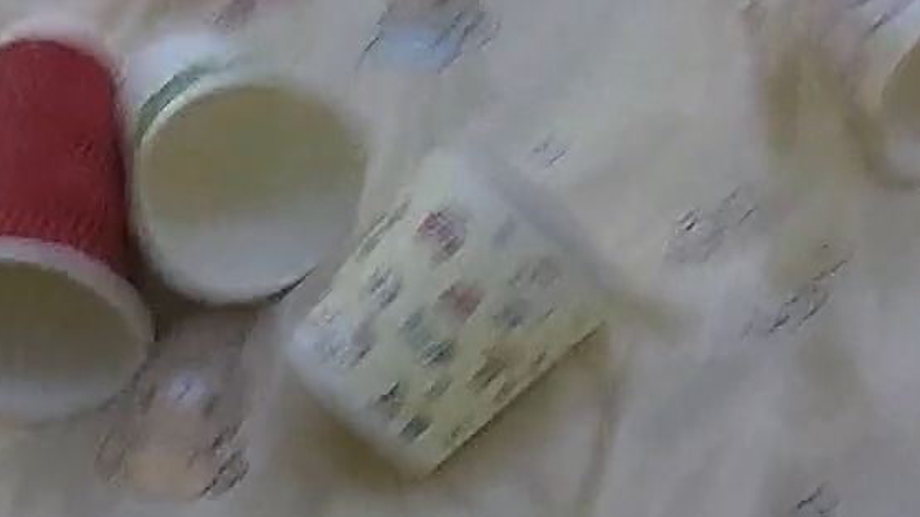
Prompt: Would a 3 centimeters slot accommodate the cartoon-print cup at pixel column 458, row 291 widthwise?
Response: nope

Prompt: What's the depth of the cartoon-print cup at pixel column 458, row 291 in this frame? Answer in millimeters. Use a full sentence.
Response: From the lens, the cartoon-print cup at pixel column 458, row 291 is about 243 millimeters away.

